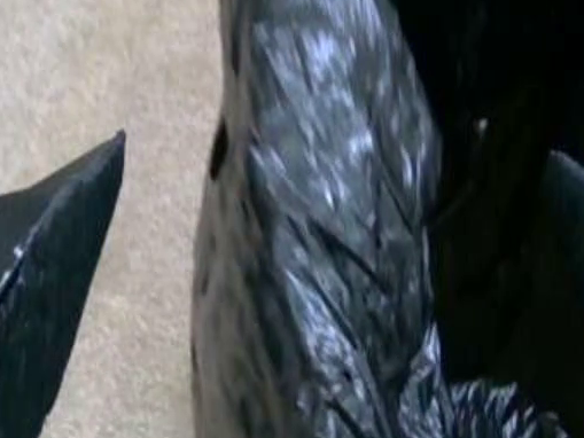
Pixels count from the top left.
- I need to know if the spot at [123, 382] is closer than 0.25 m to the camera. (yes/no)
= no
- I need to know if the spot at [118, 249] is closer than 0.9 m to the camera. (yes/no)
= yes
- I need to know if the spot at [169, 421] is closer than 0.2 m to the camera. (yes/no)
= no
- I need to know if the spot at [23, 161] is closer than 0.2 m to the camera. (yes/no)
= no
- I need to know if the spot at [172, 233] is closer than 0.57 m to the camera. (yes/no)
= yes
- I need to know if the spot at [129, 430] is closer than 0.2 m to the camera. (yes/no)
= no
